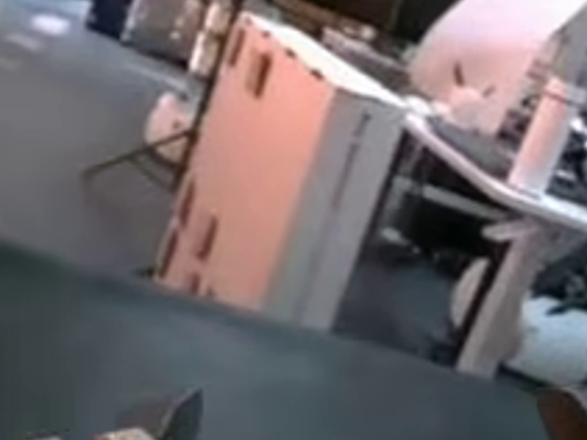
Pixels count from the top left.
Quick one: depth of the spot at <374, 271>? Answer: It's about 3.48 m away.
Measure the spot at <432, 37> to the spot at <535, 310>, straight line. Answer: 0.98 m or so.
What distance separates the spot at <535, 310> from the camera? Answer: Roughly 2.94 m from the viewpoint.
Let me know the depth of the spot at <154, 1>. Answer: Its depth is about 6.44 m.
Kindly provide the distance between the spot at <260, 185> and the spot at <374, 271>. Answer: Around 2.10 m.
